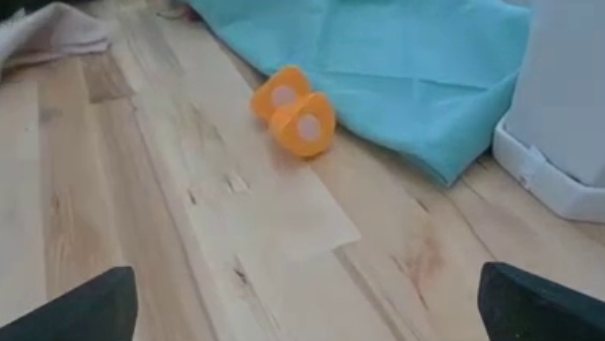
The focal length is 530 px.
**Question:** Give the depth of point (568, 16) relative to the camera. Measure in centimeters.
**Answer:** 26.7 centimeters, roughly.

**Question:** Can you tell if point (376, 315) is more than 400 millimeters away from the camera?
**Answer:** no

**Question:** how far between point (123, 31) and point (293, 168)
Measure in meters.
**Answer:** That's roughly 0.319 meters.

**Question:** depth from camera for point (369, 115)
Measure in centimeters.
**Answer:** Around 38.2 centimeters.

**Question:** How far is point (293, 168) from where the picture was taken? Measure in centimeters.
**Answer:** The depth is 35.6 centimeters.

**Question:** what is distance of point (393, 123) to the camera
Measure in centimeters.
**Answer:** Around 37.2 centimeters.

